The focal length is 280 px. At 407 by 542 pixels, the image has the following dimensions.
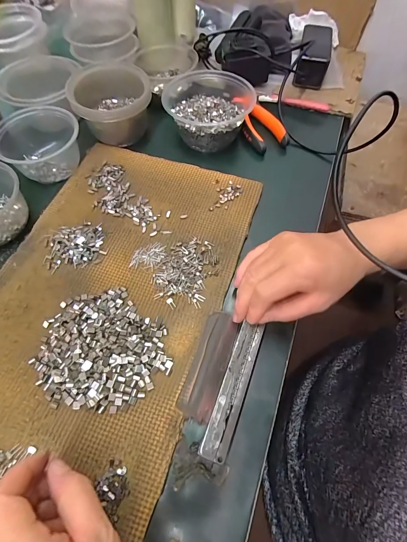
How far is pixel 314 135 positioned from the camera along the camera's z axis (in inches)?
19.77

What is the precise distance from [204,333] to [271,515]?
0.736 ft

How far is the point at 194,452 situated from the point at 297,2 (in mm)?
792

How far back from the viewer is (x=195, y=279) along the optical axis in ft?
1.052

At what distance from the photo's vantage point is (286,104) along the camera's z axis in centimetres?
48.7

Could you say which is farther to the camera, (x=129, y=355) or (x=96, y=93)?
(x=96, y=93)

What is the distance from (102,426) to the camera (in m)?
0.252

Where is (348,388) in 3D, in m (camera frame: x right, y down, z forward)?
(0.144, 0.116, 0.275)

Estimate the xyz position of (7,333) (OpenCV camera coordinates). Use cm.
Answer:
(-21.0, 6.7, 29.7)

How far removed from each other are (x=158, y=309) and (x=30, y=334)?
0.448 feet

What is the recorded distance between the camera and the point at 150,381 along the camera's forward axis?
26.8 cm

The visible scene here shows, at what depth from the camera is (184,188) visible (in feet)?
1.281

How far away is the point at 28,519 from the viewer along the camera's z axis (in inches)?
6.21

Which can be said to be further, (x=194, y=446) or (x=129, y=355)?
(x=129, y=355)

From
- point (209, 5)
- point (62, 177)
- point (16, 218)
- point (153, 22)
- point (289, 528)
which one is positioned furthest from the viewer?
point (209, 5)

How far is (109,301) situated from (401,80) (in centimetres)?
76.5

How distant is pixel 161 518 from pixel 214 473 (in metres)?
0.055

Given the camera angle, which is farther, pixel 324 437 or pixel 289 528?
pixel 289 528

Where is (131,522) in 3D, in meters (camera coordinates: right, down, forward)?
(-0.057, 0.200, 0.220)

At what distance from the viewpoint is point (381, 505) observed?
160 mm

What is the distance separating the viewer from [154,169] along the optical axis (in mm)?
409

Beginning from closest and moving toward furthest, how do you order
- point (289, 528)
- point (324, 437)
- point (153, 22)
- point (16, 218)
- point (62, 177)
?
point (324, 437) < point (289, 528) < point (16, 218) < point (62, 177) < point (153, 22)

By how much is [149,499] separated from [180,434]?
5.2 centimetres
